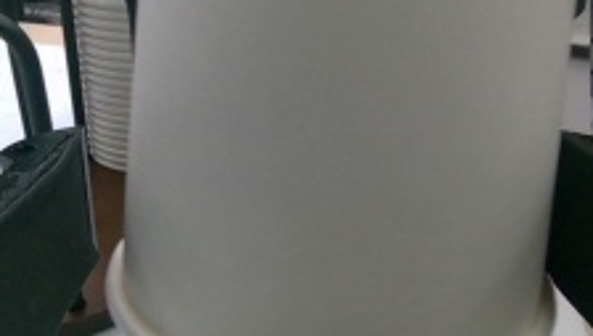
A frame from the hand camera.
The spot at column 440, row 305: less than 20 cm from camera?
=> Yes
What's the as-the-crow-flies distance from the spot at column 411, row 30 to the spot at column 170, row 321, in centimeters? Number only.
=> 5.8
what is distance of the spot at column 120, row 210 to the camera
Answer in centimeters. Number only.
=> 28.3
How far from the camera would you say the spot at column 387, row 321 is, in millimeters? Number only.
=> 82
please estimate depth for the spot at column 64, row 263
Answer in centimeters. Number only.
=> 9.0
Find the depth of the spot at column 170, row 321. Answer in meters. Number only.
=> 0.091
